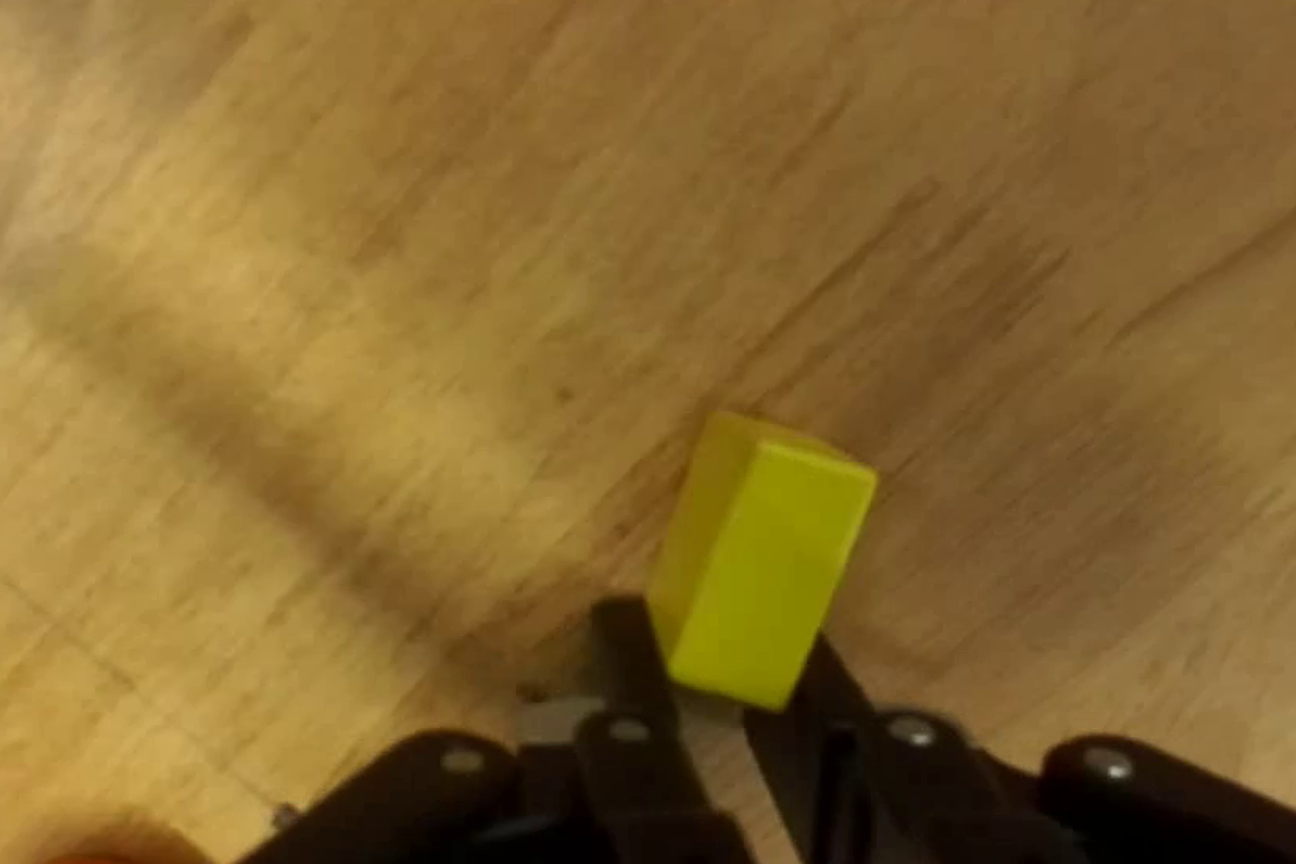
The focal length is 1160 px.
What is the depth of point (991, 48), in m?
0.148
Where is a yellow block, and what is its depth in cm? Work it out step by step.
Position in the image: (768, 579)
Edges: (703, 697), (795, 435)
Size in pixels = sqrt((795 - 703)^2 + (697 - 435)^2) = 278 px
True size ≈ 3.6 cm
Distance = focal length * true size / size in pixels = 1160 * 3.6 / 278 = 15.0 cm
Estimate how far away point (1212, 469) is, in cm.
16.3
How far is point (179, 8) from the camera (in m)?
0.147
